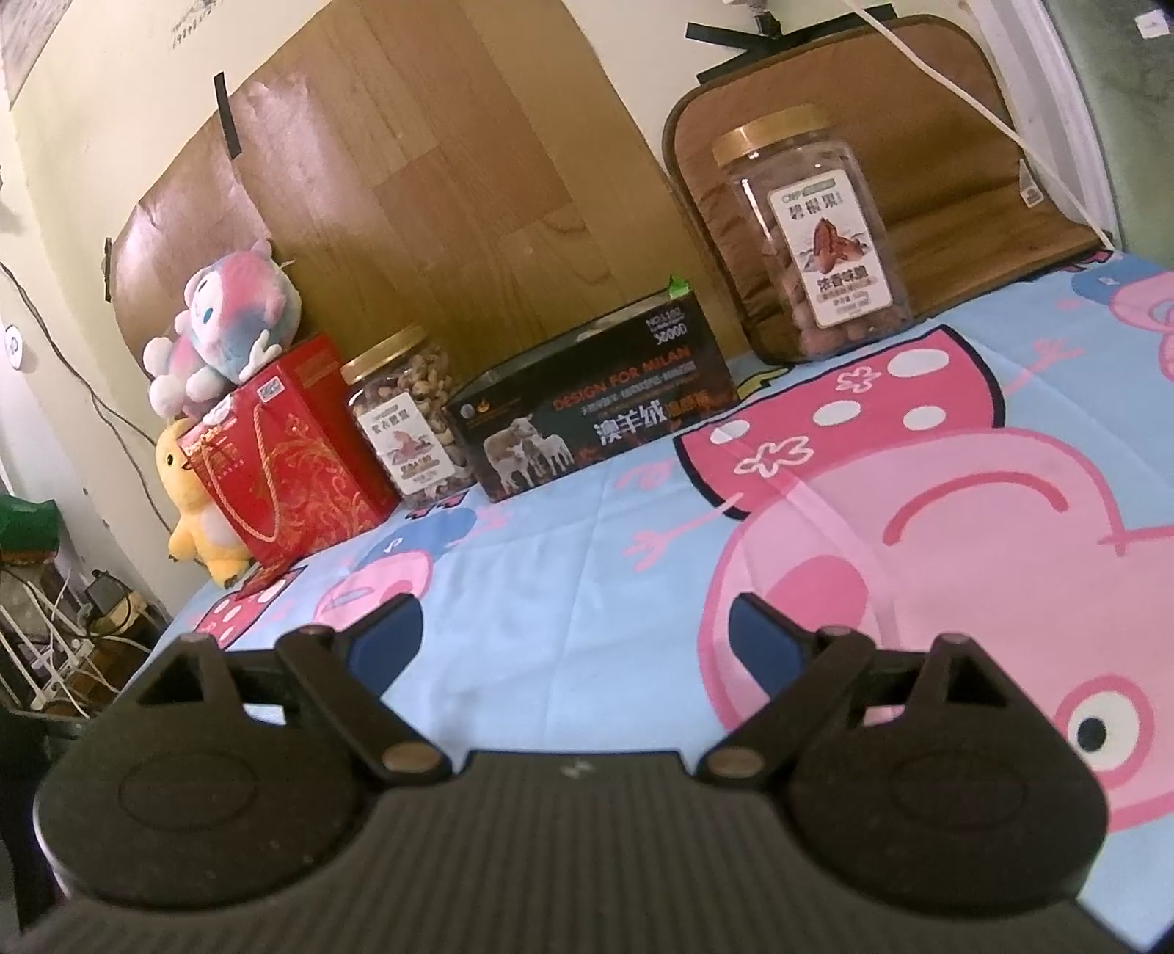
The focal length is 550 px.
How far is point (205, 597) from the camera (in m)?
0.586
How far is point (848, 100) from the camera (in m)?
0.361
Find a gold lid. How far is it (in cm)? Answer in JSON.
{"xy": [797, 120], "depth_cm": 28.2}
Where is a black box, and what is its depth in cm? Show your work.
Location: (642, 372)
Edges: (463, 447), (716, 341)
Size in pixels = sqrt((716 - 463)^2 + (447 - 341)^2) = 274 px
Real size: about 19.4 cm
Distance from the camera = focal length * real size / size in pixels = 550 * 19.4 / 274 = 38.9 cm
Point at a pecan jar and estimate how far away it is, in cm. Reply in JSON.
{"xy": [401, 382], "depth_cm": 45.5}
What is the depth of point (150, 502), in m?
0.711
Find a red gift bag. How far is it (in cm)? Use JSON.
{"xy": [287, 465], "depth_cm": 49.6}
